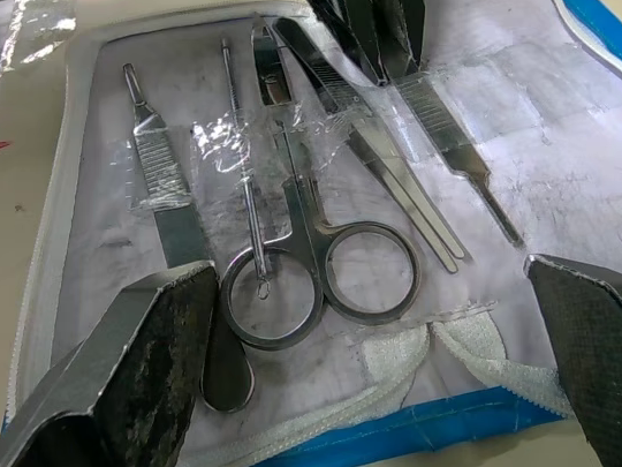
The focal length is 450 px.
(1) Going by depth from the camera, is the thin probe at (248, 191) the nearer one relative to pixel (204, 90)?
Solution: yes
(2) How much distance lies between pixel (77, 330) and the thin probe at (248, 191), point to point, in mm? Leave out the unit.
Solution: 53
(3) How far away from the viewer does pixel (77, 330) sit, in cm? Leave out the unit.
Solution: 10.6
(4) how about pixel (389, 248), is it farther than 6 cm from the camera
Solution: yes
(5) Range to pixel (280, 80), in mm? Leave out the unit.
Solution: 153
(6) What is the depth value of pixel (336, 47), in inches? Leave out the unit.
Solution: 6.5
